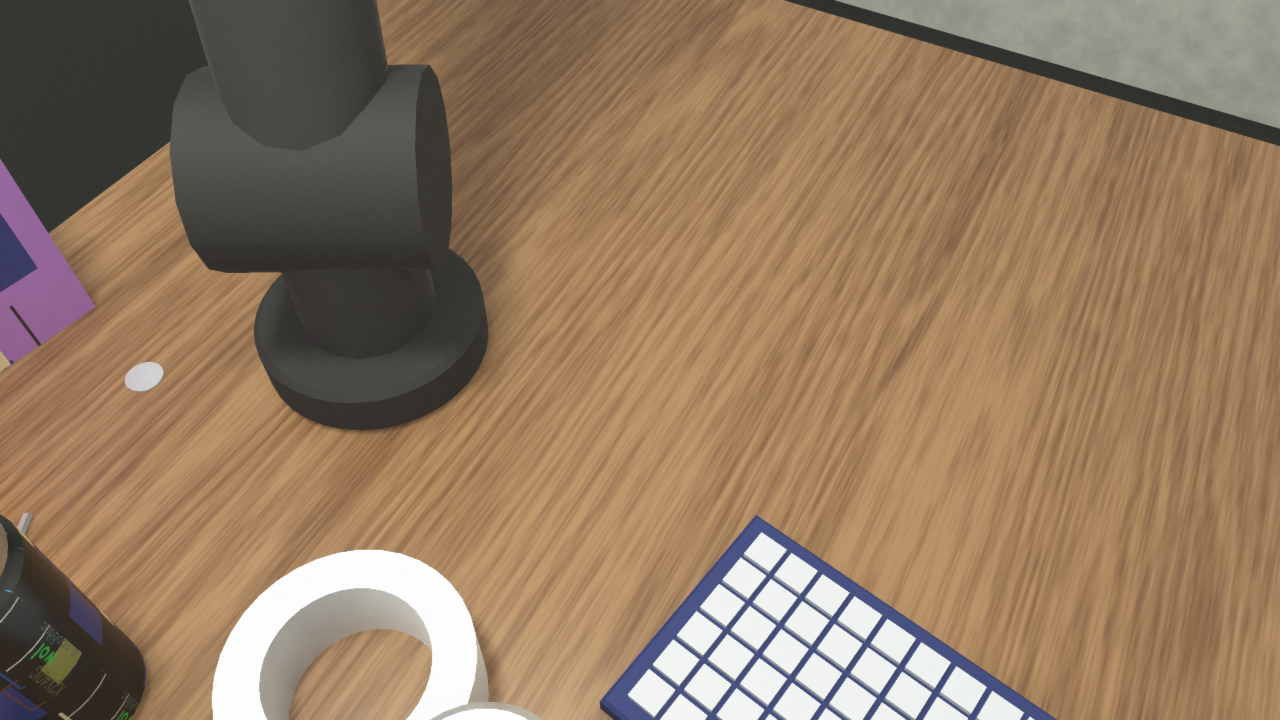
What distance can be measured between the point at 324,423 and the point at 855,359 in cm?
32.4

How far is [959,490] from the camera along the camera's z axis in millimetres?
548

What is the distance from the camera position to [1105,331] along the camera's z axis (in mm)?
623

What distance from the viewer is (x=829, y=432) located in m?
0.572

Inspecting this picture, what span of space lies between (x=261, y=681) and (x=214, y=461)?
168 millimetres

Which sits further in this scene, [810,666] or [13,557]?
[810,666]

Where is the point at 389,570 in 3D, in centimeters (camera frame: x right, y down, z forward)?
(-11.9, 10.0, 46.1)

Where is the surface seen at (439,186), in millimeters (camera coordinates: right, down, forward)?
(-106, -92, 512)

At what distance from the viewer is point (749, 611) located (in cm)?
48.4

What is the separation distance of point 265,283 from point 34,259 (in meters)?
0.130

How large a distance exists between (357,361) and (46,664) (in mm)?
219

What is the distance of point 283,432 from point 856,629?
1.117 ft

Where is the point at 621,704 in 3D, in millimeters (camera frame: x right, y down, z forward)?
(-9, 163, 457)

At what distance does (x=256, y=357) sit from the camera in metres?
0.602

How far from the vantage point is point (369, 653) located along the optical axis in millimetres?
485

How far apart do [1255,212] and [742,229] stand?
37.0 centimetres

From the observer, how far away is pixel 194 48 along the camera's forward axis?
7.418 ft

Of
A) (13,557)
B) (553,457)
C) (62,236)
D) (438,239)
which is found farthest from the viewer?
(62,236)

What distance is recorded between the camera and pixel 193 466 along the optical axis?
55.2 centimetres

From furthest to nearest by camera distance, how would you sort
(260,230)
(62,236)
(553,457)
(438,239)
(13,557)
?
(62,236) → (553,457) → (438,239) → (260,230) → (13,557)

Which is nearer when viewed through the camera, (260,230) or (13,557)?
(13,557)

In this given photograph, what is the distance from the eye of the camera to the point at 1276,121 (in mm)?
2113
